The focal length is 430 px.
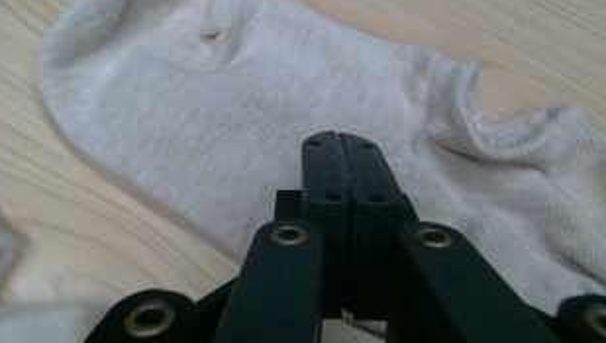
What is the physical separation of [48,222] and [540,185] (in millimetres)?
127

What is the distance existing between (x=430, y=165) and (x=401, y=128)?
14 millimetres

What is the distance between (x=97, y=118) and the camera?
0.118 metres

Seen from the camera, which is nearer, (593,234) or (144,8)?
(593,234)

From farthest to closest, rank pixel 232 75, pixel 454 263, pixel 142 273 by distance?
pixel 232 75, pixel 142 273, pixel 454 263

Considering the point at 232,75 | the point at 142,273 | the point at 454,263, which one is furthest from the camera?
the point at 232,75

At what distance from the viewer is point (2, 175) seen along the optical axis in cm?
11.0

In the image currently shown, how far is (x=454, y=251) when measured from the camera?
2.51 inches

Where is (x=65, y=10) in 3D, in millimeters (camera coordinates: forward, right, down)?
(130, -74, -50)

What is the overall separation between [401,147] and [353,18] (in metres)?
0.051

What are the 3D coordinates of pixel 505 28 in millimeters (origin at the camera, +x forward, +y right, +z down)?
(143, 69, -49)

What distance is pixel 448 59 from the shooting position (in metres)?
0.133

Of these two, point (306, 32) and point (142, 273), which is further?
point (306, 32)

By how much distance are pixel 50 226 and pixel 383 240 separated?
82 mm

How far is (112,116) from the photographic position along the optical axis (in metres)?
0.118

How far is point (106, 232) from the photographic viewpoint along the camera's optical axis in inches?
4.13

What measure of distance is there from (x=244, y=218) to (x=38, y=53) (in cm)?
8.3

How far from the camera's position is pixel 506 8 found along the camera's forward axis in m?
0.148

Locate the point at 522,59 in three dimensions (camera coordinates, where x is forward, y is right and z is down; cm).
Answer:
(13.8, 7.2, -3.7)

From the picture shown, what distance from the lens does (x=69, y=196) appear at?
0.355 ft

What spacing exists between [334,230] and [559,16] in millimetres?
131

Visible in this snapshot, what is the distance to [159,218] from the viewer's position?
0.107m
